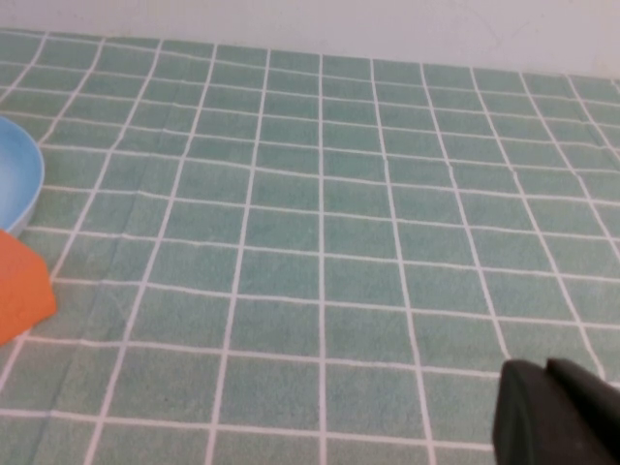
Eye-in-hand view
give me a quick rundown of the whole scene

A grey-green surface with a grid of pale lines fills most of the view, with a plain pale strip beyond its far edge. A blue rounded object and an orange angular one are cut off at the left edge. Part of a dark gripper shows at the lower right.

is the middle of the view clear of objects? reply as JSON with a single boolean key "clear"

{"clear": true}

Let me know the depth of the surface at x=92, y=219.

~0.371 meters.

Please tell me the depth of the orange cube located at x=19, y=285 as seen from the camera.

~0.285 meters.

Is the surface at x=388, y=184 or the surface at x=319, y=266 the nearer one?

The surface at x=319, y=266.

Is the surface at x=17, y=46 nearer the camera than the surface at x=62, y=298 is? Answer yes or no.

No.

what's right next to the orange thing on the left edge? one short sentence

A blue rounded object, partly out of frame, is just above the orange thing.

